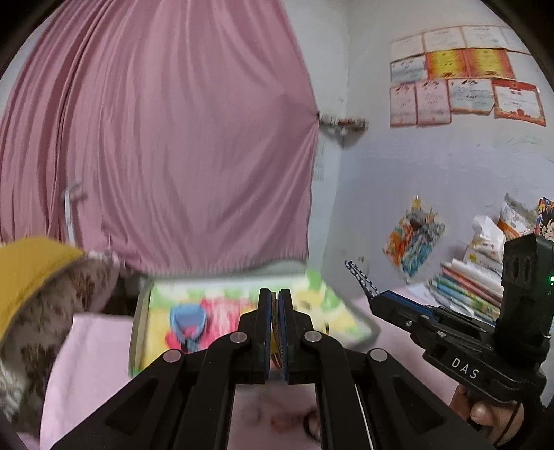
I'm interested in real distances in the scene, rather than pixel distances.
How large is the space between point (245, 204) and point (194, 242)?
1.208 feet

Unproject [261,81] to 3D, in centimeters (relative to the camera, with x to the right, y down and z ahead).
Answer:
(-6.7, -90.4, 95.5)

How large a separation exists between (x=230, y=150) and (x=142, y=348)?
1.068m

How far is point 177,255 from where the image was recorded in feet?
3.807

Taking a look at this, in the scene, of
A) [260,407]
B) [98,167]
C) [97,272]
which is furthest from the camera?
[98,167]

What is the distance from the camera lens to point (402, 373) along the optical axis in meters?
0.053

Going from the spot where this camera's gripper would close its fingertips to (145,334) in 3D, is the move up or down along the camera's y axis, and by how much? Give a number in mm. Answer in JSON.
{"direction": "down", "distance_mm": 99}

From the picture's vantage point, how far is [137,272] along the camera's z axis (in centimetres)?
108.8

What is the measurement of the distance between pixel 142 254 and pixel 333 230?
125.9 cm

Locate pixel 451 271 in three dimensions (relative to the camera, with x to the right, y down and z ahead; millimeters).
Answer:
(492, 84, 435)

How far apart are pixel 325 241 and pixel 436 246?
85.6 cm

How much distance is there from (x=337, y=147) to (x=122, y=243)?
150.0 cm

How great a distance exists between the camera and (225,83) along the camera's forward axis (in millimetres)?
911

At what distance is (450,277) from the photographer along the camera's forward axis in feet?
1.420

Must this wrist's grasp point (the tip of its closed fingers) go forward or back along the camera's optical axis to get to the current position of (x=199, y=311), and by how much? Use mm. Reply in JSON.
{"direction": "forward", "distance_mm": 148}

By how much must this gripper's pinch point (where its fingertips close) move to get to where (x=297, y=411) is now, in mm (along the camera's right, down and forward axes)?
(26, 152, 47)

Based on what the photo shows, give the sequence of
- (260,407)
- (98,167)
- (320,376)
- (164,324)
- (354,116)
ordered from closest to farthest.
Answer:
(320,376), (260,407), (164,324), (98,167), (354,116)

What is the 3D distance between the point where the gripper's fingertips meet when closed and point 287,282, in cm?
34.4

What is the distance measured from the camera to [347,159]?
4.311 ft

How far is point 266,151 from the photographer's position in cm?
113.0

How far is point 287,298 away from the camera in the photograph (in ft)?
0.352

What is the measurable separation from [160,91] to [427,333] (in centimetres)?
132.7

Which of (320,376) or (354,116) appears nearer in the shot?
(320,376)

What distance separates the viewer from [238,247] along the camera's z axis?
1.270 metres

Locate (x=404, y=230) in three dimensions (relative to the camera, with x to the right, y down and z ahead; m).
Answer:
(0.655, -0.054, 0.928)

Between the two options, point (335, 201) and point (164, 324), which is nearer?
point (164, 324)
